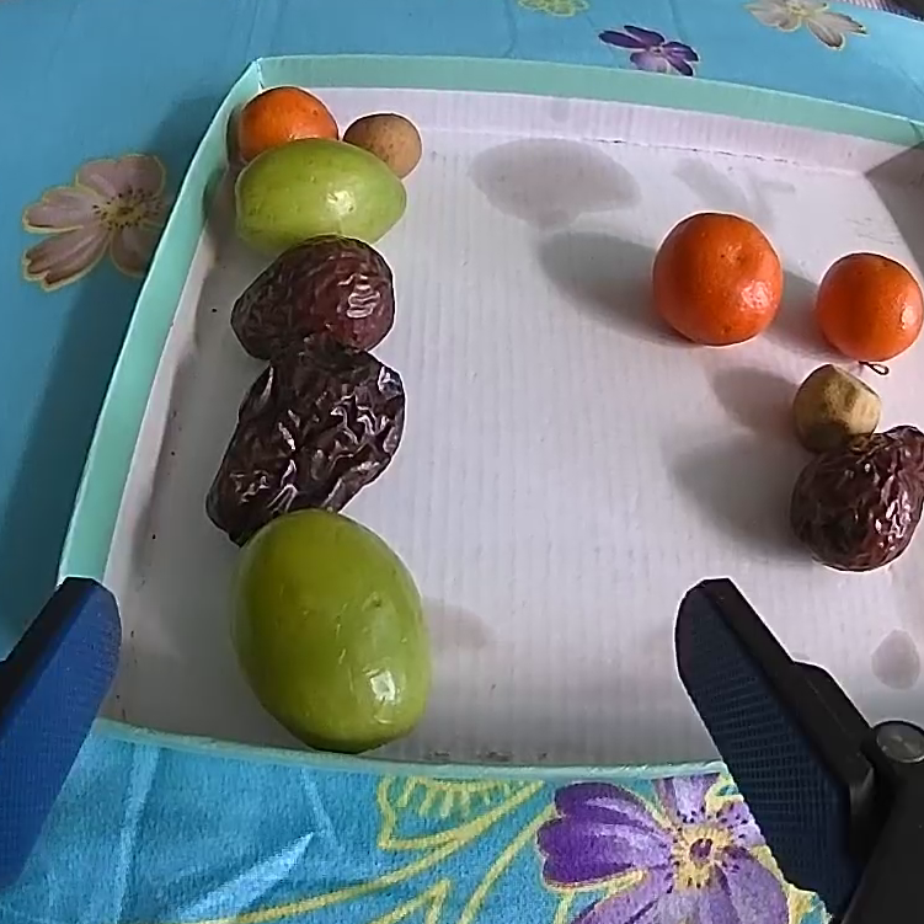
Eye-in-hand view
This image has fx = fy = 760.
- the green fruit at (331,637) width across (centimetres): 4
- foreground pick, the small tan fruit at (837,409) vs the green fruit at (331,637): green fruit
